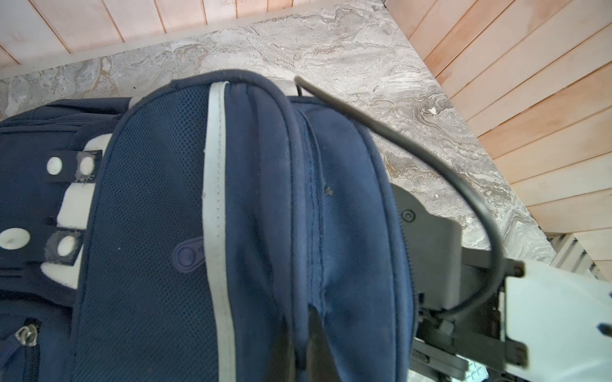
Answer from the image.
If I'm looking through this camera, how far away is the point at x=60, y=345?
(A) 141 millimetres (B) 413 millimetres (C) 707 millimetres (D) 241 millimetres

A

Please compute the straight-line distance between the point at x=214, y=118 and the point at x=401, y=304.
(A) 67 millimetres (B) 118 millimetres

B

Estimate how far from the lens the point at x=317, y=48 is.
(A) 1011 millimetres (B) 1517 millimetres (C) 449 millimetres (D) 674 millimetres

C

